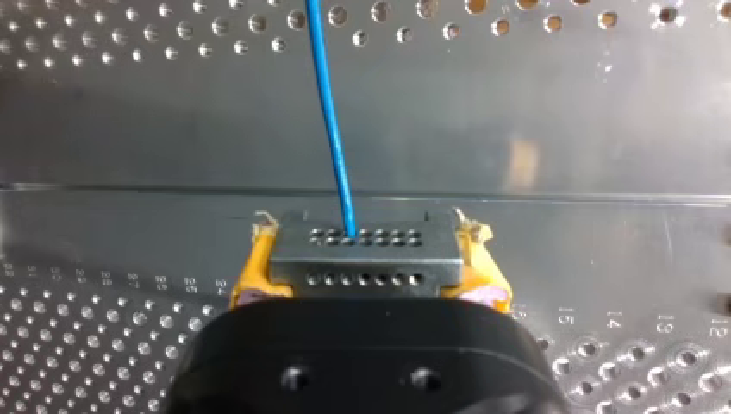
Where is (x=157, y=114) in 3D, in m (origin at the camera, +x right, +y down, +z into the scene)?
(-0.121, -0.062, 0.300)

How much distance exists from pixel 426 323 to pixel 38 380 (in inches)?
16.56

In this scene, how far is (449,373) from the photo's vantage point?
7.4cm

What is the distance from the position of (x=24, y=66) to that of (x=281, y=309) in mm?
329

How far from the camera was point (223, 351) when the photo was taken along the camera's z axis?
0.259 feet

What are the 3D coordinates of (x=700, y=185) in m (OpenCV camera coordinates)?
(0.143, -0.016, 0.224)

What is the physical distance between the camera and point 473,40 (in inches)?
9.40

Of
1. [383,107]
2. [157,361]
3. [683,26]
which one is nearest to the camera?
[683,26]

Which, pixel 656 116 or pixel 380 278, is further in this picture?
pixel 656 116

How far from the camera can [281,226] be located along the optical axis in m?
0.124

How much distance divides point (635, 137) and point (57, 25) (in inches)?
12.56

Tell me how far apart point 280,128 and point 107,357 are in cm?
21.6

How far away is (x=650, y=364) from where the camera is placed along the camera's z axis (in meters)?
0.251

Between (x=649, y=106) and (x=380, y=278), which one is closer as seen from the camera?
(x=380, y=278)

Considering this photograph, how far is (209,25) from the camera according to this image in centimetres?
27.6

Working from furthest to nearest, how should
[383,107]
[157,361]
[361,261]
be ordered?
[157,361] → [383,107] → [361,261]

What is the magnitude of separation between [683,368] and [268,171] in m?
0.231

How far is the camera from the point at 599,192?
23.8 cm

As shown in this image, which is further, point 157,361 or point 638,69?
point 157,361

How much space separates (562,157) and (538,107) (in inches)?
1.01

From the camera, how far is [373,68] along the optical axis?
256mm

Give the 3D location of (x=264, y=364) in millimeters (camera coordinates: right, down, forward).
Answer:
(-15, 21, 76)

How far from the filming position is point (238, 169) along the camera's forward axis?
294 mm
